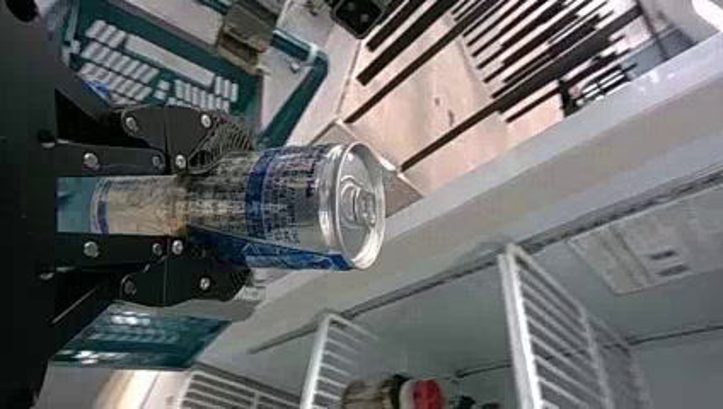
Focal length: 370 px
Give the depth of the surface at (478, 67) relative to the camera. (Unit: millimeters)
It's about 3195 millimeters away.
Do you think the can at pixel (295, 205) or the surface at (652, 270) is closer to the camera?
Looks like the can at pixel (295, 205).
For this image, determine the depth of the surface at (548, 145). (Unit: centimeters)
Its depth is about 30.9 centimeters.
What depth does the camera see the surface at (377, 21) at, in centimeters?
Close to 38.9 centimeters.
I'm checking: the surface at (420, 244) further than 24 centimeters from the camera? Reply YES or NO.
YES.
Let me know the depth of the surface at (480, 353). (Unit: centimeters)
About 59.4 centimeters.
